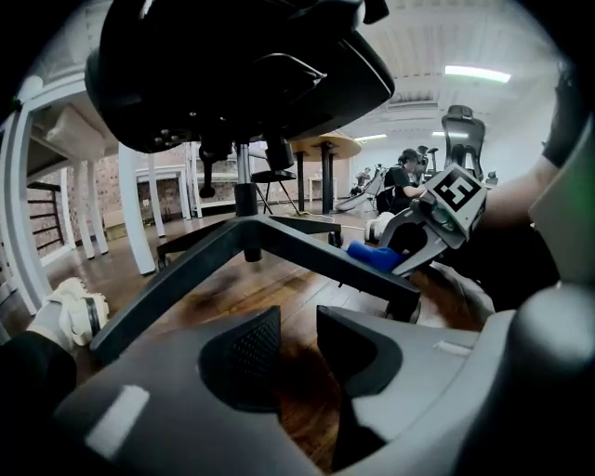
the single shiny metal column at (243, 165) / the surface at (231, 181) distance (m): 2.683
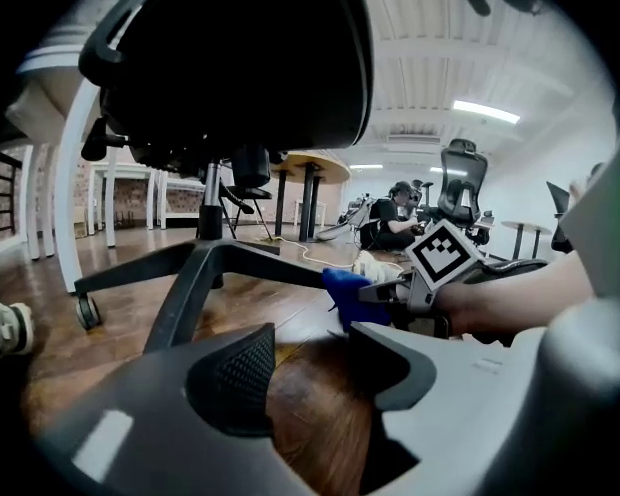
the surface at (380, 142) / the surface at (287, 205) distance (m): 3.418
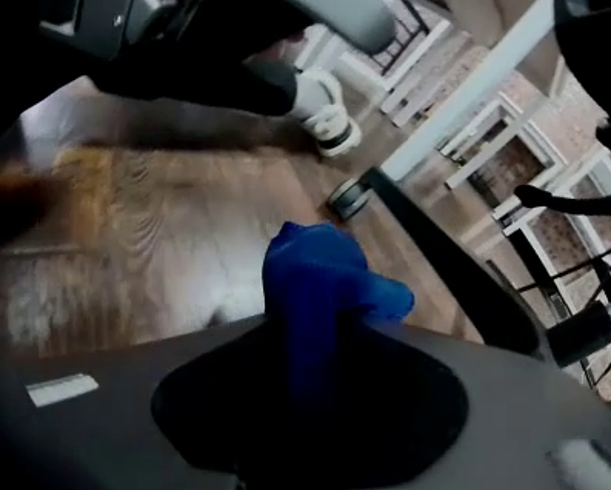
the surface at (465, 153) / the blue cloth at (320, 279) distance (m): 2.844
